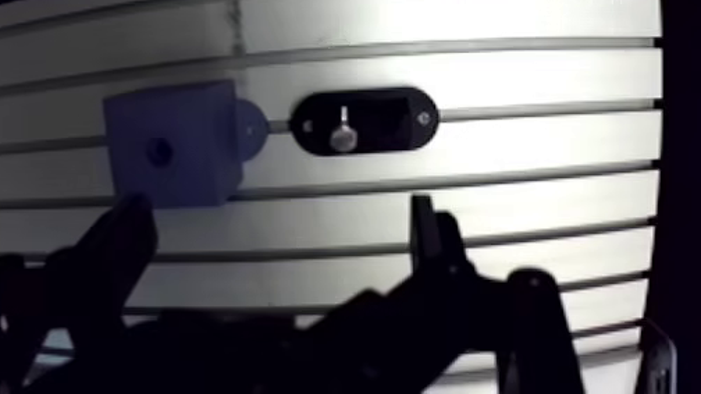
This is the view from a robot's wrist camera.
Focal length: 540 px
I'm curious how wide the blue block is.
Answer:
0.075 m
